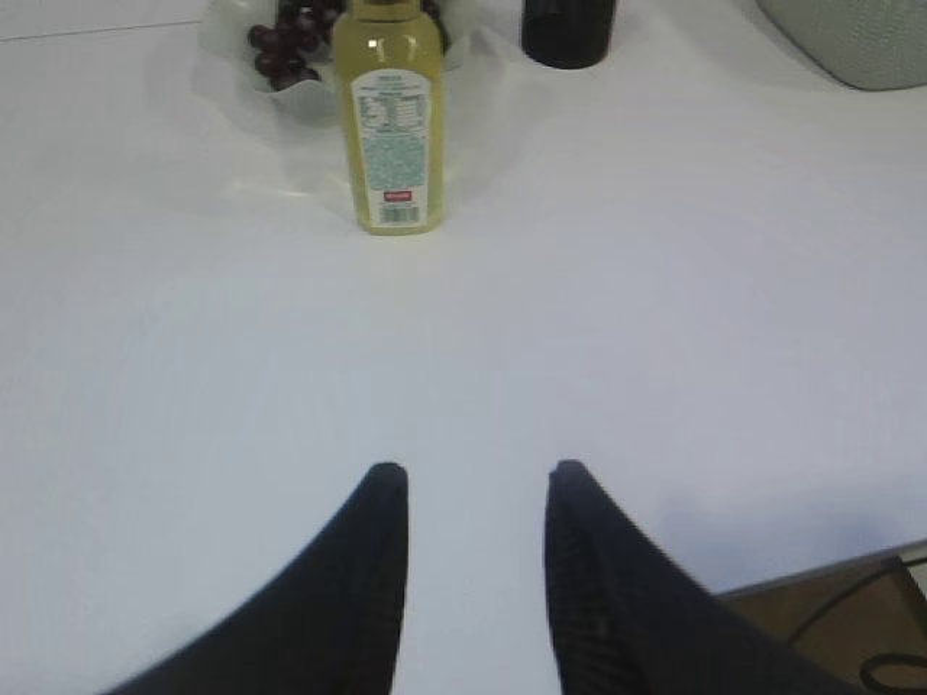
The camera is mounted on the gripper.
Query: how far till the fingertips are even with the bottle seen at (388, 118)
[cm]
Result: 32.9 centimetres more.
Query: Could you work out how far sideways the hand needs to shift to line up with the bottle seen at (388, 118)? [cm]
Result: About 4.8 centimetres left.
